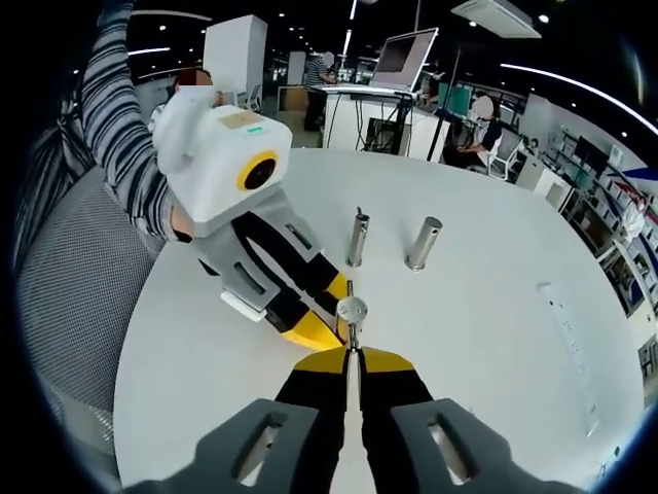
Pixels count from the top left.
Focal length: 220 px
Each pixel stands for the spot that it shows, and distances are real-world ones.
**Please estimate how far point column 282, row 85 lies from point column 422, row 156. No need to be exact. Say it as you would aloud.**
Three hundred eighty-five centimetres.

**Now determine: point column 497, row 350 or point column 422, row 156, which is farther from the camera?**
Point column 422, row 156.

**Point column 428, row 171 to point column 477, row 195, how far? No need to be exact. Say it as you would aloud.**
Fourteen centimetres.

